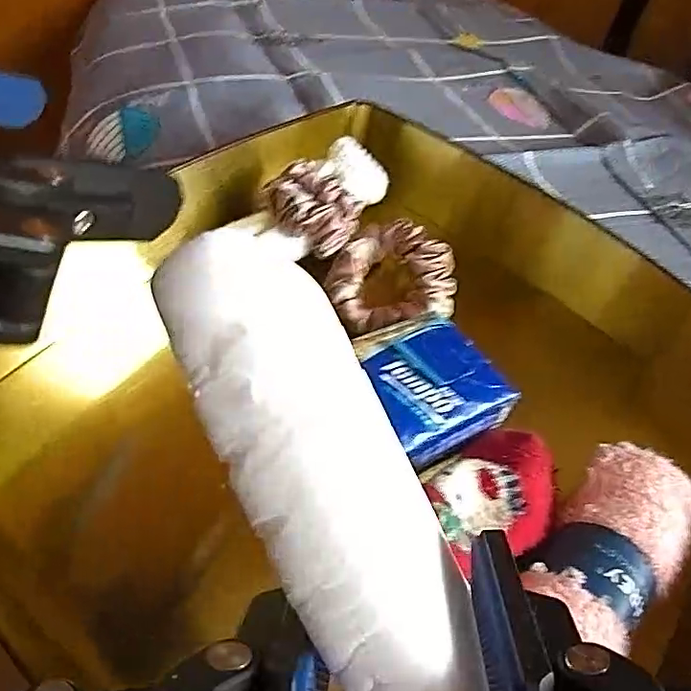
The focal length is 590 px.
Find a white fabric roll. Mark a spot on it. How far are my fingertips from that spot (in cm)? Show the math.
Where the fingertips would meet: pixel (408, 552), depth ~ 12.9 cm
White fabric roll: pixel (325, 483), depth ~ 8.8 cm
Ahead = object depth - fingertip depth = 8.8 - 12.9 = -4.1 cm
Right of the fingertips ~ -1.3 cm
Down from the fingertips ~ -2.2 cm
Distance = sqrt(ahead**2 + right**2 + down**2) = sqrt((-4.1)**2 + (-1.3)**2 + (-2.2)**2) = 4.8 cm
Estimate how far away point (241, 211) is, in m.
0.283
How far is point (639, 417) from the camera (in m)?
0.270
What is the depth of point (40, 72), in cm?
64.1
